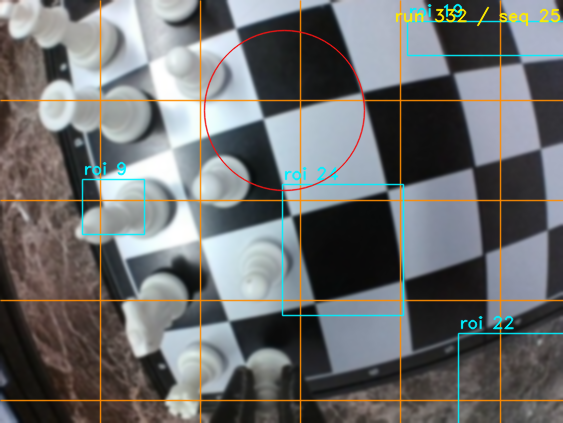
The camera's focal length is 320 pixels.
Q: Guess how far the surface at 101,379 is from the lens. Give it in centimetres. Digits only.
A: 14.2
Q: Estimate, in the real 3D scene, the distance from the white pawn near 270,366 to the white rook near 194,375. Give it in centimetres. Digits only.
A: 3.0
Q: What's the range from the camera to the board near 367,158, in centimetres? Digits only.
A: 9.7
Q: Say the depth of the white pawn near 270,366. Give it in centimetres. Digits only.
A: 9.4
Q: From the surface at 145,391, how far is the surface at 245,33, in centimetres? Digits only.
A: 16.9
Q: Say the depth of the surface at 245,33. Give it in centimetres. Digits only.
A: 9.1
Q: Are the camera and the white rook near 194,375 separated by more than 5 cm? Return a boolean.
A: true
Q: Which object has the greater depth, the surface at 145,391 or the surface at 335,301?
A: surface at 145,391
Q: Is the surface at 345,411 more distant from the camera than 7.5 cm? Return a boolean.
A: true
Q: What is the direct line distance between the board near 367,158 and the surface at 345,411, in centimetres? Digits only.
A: 12.0
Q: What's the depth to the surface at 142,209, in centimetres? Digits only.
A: 9.2
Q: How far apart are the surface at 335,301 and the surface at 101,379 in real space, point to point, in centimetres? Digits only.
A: 13.7
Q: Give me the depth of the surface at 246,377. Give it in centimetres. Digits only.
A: 8.3
